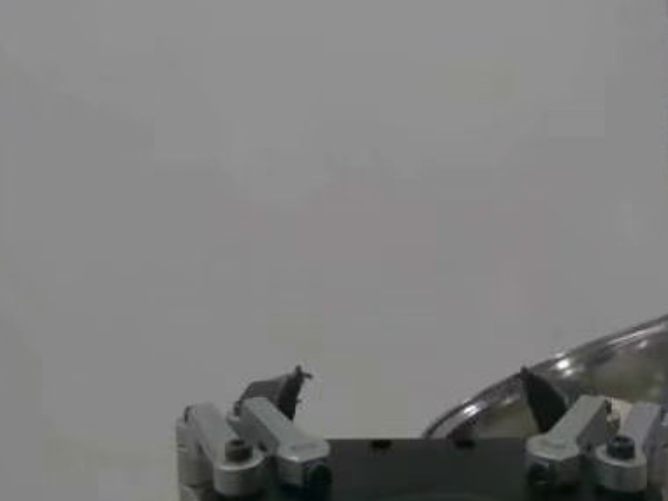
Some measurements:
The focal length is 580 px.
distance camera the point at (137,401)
63.4 centimeters.
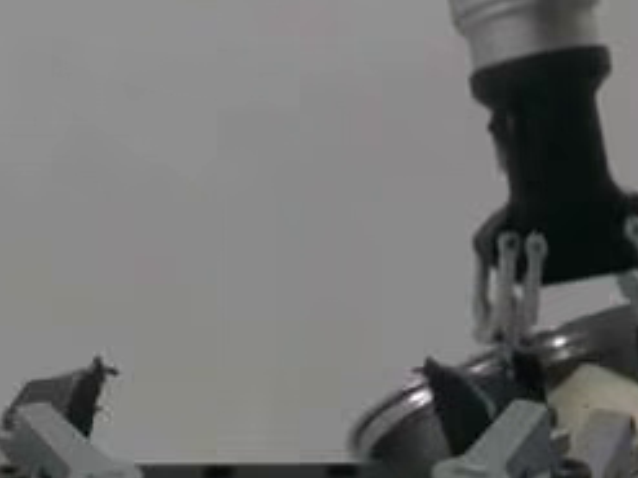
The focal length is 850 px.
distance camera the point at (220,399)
66.2 centimeters.
